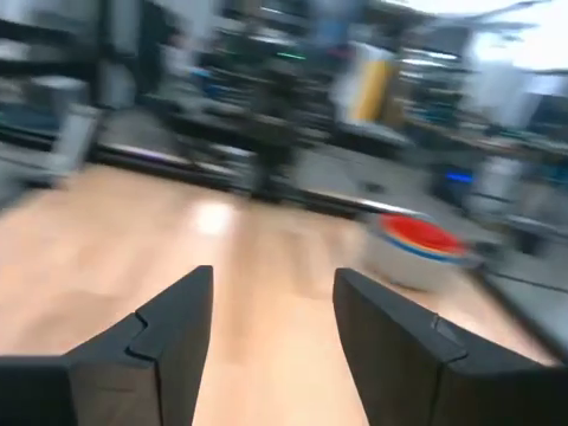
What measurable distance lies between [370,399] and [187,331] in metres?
0.044

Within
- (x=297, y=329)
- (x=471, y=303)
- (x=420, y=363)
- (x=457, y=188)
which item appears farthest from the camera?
(x=457, y=188)

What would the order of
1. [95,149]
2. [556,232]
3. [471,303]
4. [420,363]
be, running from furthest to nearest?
[556,232] > [95,149] > [471,303] > [420,363]

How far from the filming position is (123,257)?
452mm

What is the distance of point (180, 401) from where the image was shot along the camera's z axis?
0.070 m

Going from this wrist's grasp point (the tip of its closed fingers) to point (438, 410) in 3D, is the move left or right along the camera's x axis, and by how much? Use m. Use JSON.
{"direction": "right", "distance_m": 0.025}

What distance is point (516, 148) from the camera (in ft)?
14.906

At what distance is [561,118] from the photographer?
4330 mm

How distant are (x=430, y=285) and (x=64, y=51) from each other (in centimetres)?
74.4

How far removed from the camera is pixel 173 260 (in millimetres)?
477

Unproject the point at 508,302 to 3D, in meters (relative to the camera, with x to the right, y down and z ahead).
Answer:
(0.335, 0.135, 0.610)

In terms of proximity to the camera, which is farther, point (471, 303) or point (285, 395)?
point (471, 303)

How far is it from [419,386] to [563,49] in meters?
5.284

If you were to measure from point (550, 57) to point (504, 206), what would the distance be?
161.1 centimetres

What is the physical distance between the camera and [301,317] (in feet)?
1.445

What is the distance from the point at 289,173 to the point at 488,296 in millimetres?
409

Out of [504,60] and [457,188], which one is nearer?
[504,60]

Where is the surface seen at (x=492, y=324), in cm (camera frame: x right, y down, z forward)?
(28.2, 15.2, 55.0)

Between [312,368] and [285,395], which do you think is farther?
[312,368]

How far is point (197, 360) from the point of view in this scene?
0.268 ft

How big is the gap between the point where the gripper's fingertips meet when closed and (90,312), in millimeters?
312

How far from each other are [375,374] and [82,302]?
1.169 ft

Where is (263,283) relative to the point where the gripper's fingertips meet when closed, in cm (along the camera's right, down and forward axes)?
(-2.7, 7.0, 37.6)

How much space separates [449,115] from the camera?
482.5 centimetres

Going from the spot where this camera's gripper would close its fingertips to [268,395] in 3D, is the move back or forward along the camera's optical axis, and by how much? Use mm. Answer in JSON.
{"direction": "forward", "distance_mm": 213}

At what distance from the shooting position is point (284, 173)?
31.15 inches

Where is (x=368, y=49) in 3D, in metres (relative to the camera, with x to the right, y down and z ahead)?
(0.243, -0.479, 1.149)
